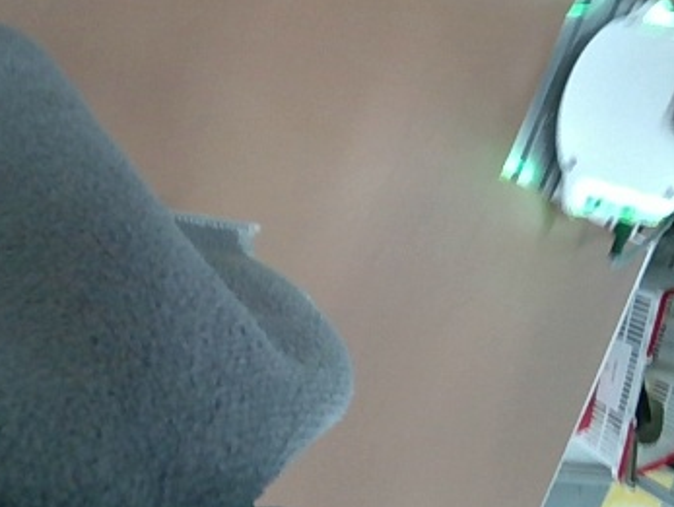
straight-line distance the surface at column 239, row 366 to the surface at column 288, row 68	33.9 cm
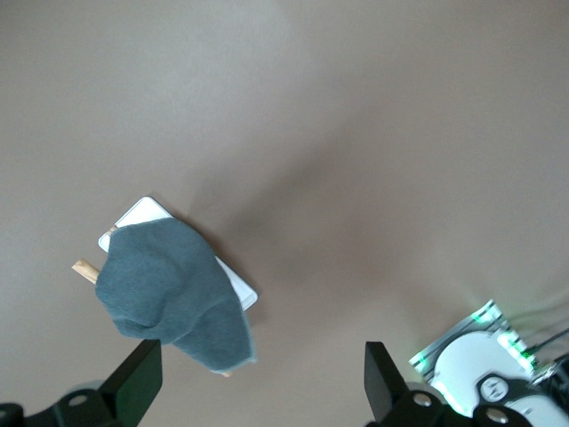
straight-line distance the surface at column 107, row 355 to the surface at column 194, row 164	35.5 cm
